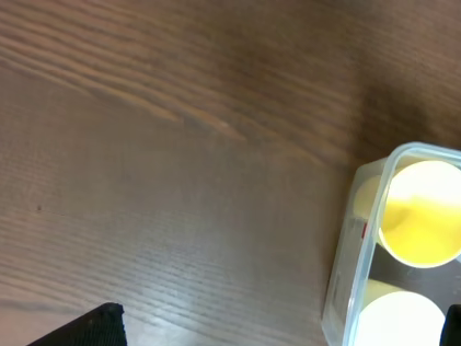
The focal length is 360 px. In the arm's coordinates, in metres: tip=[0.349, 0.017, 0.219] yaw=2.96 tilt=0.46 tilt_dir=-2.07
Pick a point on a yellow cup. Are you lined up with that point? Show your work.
Yellow cup: at (430, 214)
Going straight down, the gripper lands at: (238, 228)
Error right in the picture: about 0.160 m
Error up in the picture: about 0.016 m
Picture right, in the arm's axes = (cos(yaw), sin(yaw)) = (cos(2.96), sin(2.96)) = (-0.984, 0.181)
Picture up, in the arm's axes = (-sin(yaw), cos(yaw)) = (-0.181, -0.984)
Move = error right * picture right + error up * picture up = 0.160 * (-0.984, 0.181) + 0.016 * (-0.181, -0.984) = (-0.160, 0.013) m
Goal = tip + move = (0.349, 0.017) + (-0.160, 0.013) = (0.189, 0.030) m
Distance to move = sqrt((-0.160)^2 + 0.013^2) = 0.161 m
Lined up (within 0.02 m)? 0.161 >= 0.02, so no
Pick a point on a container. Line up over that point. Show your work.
Container: at (452, 285)
Going straight down, the gripper lands at: (238, 228)
Error right in the picture: about 0.212 m
Error up in the picture: about -0.059 m
Picture right, in the arm's axes = (cos(yaw), sin(yaw)) = (cos(2.96), sin(2.96)) = (-0.984, 0.181)
Picture up, in the arm's axes = (-sin(yaw), cos(yaw)) = (-0.181, -0.984)
Move = error right * picture right + error up * picture up = 0.212 * (-0.984, 0.181) + (-0.059) * (-0.181, -0.984) = (-0.198, 0.096) m
Goal = tip + move = (0.349, 0.017) + (-0.198, 0.096) = (0.151, 0.113) m
Distance to move = sqrt((-0.198)^2 + 0.096^2) = 0.220 m
Lined up before the move (within 0.02 m)? 0.220 >= 0.02, so no
